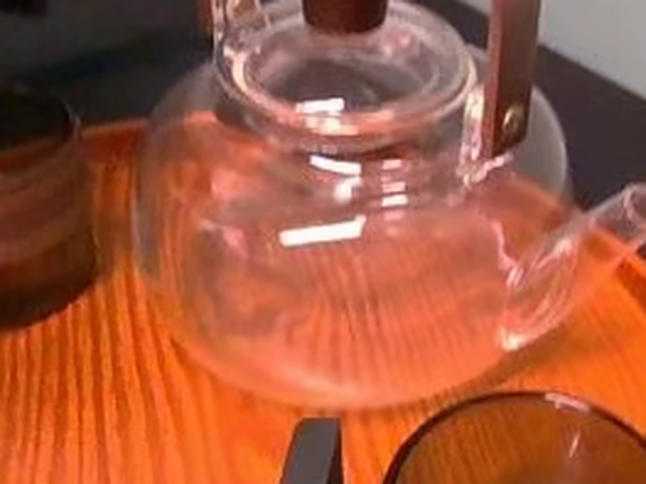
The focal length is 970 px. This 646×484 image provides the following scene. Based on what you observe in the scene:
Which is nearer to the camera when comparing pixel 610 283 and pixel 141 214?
pixel 141 214

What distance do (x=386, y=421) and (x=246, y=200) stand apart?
0.08 metres

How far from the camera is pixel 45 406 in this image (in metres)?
0.32

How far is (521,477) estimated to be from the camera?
0.21m

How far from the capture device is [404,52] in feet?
0.97

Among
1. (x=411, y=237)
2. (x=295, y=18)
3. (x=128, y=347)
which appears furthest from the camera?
(x=128, y=347)

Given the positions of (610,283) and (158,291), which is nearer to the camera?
(158,291)

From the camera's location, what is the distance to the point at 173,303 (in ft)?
1.01

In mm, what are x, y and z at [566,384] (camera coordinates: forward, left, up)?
(311, -79, -47)

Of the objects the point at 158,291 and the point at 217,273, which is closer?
the point at 217,273

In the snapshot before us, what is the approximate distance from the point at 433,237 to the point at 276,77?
0.219 feet

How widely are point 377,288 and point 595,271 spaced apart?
0.203 feet

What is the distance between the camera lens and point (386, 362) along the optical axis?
28.6cm

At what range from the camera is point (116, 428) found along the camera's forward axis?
0.31m

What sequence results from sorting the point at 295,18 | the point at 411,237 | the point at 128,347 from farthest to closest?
the point at 128,347
the point at 295,18
the point at 411,237

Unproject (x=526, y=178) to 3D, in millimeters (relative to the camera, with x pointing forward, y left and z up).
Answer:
(282, -60, 19)

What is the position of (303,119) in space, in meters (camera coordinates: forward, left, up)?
(0.277, 0.005, 0.035)

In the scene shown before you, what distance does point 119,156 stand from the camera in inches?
16.60

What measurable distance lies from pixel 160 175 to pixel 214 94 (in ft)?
0.10

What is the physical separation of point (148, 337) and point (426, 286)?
109mm

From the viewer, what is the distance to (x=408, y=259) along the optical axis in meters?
0.27

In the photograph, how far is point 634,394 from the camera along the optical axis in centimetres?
30.6

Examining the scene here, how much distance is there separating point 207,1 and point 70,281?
0.351 ft
